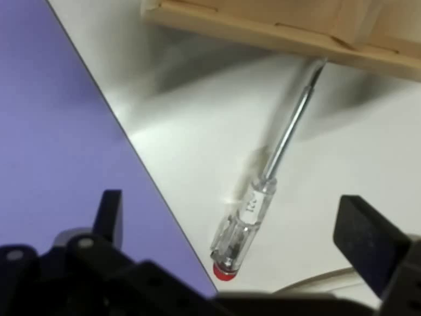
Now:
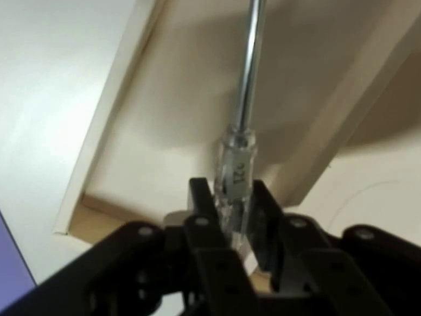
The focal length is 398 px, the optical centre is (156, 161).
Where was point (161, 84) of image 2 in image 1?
out of view
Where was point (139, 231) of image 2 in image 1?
on the gripper
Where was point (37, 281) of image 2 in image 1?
[129, 131]
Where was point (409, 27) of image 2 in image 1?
out of view
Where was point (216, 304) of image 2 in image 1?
on the gripper
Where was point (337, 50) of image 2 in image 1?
out of view
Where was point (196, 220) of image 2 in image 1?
on the gripper
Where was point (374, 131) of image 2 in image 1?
out of view
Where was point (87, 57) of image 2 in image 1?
out of view
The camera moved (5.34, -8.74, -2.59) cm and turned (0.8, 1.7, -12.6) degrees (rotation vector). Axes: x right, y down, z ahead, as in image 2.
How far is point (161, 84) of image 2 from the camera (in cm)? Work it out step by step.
Match in image 1: out of view, so can't triangulate
Depth by eye ≈ 17.7 cm
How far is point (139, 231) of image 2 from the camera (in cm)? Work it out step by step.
Match in image 1: it moves with the camera, so can't triangulate
Depth by eye ≈ 11.8 cm
